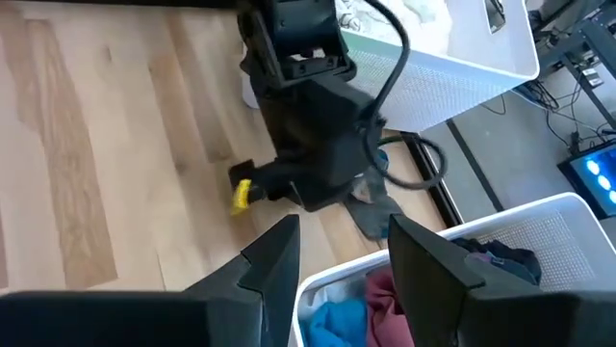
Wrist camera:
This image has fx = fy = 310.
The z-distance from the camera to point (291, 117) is 0.27 m.
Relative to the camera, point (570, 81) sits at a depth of 2.70 m.
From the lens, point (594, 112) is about 2.56 m away.
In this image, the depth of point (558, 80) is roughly 2.74 m.
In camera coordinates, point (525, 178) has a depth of 2.19 m.
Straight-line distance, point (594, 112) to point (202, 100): 3.29 m.
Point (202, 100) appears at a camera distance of 0.47 m.
